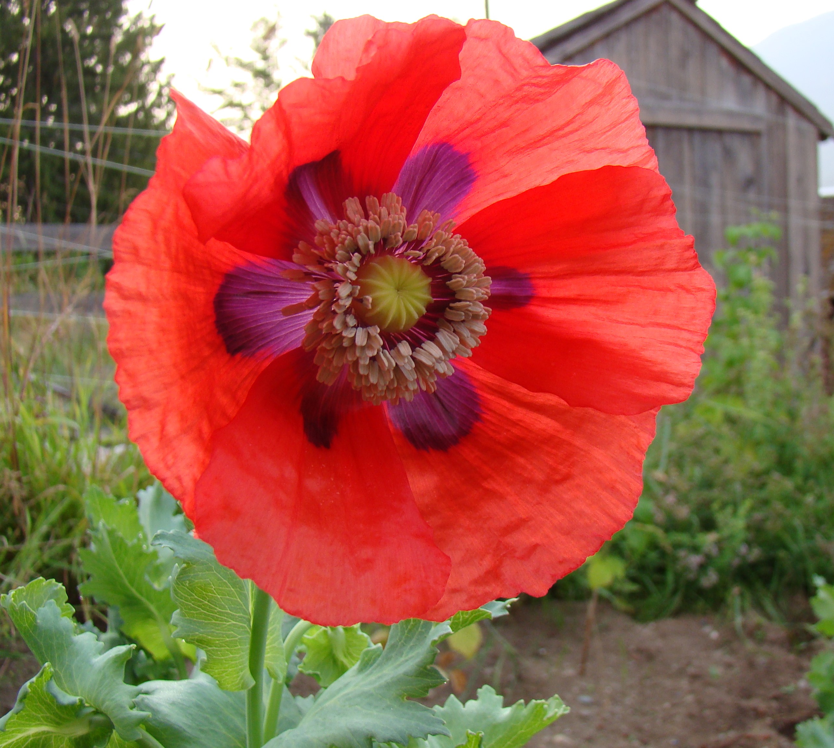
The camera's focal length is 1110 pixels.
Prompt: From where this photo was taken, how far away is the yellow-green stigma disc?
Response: Approximately 198 mm.

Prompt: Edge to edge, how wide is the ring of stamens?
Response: Something like 35 mm.

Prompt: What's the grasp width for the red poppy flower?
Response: My estimate is 108 mm.

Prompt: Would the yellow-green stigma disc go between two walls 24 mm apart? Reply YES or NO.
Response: YES.

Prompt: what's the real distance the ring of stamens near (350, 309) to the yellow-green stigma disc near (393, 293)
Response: They're about 8 mm apart.

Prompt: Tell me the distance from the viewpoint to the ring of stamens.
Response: Looks like 199 mm.

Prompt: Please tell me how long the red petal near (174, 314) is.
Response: Probably 67 mm.

